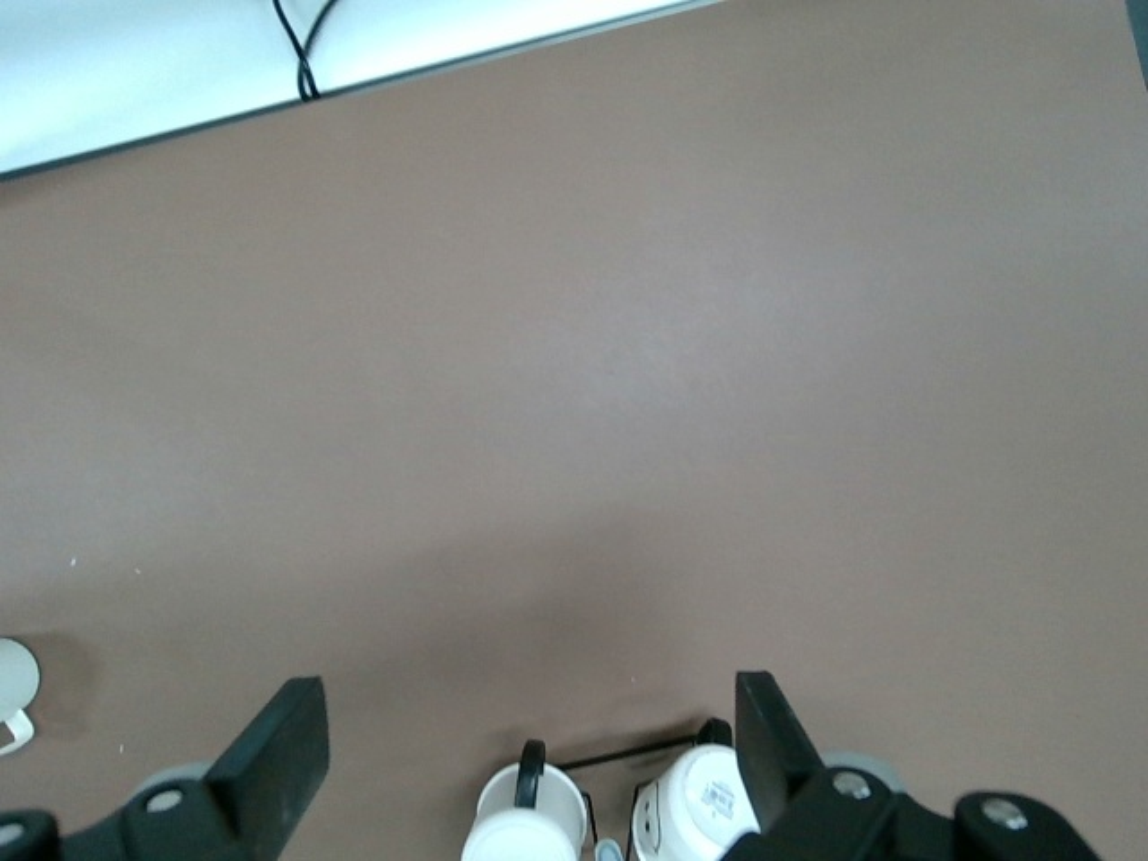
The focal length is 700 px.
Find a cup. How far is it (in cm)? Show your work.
Pixel: (531, 808)
Opposite edges: (479, 800), (582, 800)
Size in the image = 582 - 479 = 103 px
True size ~ 8.4 cm
Depth = focal length * true size / size in the image = 700 * 8.4 / 103 = 57.1 cm
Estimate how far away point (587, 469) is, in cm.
64.8
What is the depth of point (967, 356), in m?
0.635
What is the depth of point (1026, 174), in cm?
62.8
